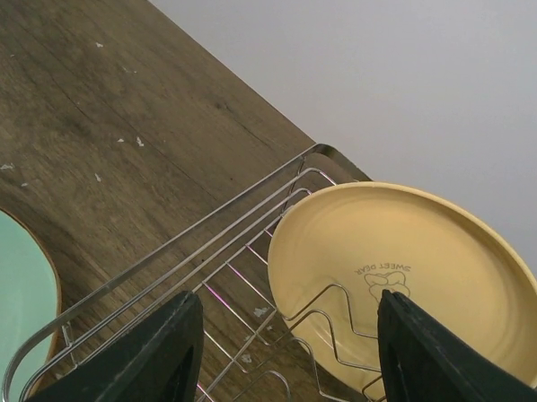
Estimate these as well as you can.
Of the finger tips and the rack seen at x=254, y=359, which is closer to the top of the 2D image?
the finger tips
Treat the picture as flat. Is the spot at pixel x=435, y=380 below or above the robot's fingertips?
below
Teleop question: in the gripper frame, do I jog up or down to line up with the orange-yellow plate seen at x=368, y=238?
down
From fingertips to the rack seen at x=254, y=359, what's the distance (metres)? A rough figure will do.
0.24
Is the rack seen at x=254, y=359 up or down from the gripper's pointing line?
down
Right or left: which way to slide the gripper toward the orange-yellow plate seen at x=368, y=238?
right
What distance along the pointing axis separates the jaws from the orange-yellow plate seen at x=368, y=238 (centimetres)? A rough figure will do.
15
